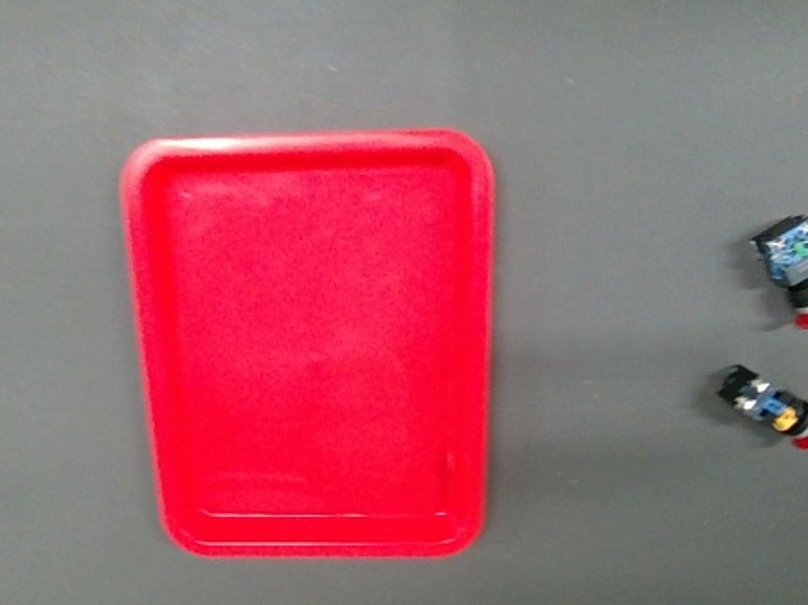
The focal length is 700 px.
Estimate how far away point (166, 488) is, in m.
0.585
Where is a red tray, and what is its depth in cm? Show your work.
Position in the image: (312, 267)
Edges: (307, 135), (307, 555)
Span in pixels = 555 - 135 = 420 px
Real span ~ 33.2 cm
Depth = focal length * real span / span in pixels = 700 * 33.2 / 420 = 55.3 cm
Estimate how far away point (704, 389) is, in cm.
55.1
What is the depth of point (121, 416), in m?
0.587
